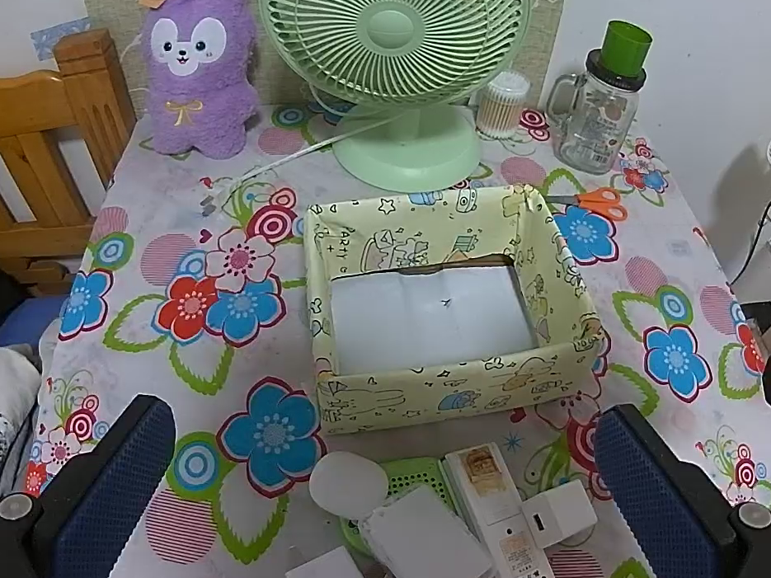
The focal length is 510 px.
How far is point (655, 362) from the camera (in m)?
0.42
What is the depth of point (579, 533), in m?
0.32
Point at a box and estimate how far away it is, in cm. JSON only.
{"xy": [497, 224], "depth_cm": 43.1}
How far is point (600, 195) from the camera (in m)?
0.56
